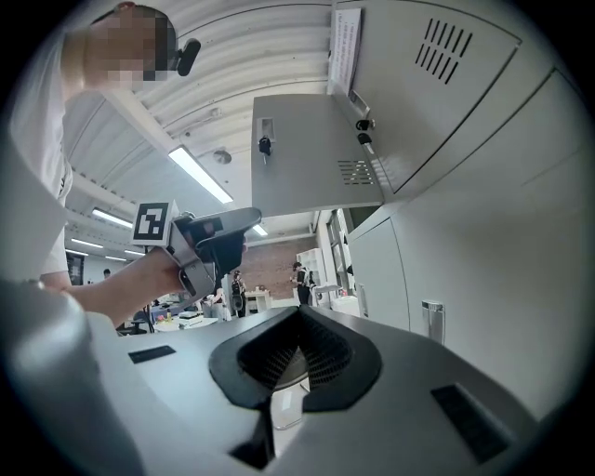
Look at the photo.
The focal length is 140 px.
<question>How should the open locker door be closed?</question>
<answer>Push it gently around on its hinges until it sits flush, keeping fingers and the gripper clear of the edge and the key.</answer>
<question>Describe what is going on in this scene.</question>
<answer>A person in a white top stands beside a bank of grey metal lockers, wearing a device with a square black-and-white marker near one hand. One locker door is swung open, and black gripper fingers are in the foreground. Behind them is a large room with strip lights, cluttered tables and a few other people.</answer>
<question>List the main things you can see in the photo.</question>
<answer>There are grey lockers with vents and keys, a person with a hand-worn device, a black-and-white marker, black gripper fingers, ceiling lights, tables, a brick wall and people in the background.</answer>
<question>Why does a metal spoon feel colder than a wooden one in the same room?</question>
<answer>Metal conducts heat away from your hand faster than wood does, even though both are at the same temperature.</answer>
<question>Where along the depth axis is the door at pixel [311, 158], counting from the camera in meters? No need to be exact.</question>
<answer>About 0.25 m</answer>
